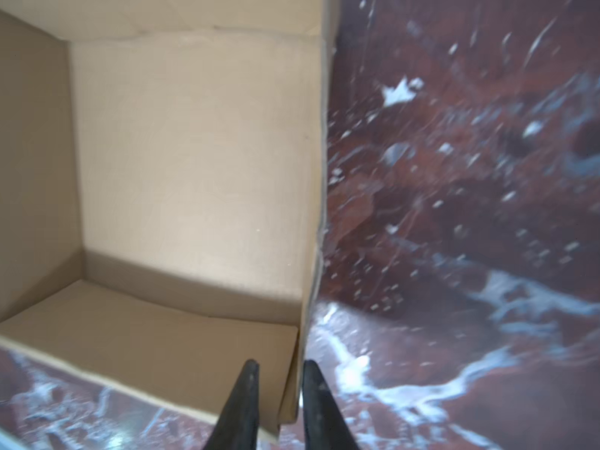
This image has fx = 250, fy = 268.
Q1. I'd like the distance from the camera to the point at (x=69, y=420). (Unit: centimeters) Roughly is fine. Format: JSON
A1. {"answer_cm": 19}

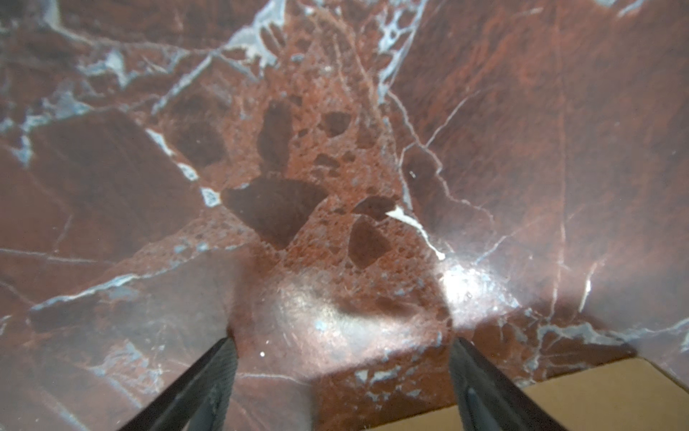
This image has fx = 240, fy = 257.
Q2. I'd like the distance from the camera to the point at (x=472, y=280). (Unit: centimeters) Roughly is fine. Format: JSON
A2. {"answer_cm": 9}

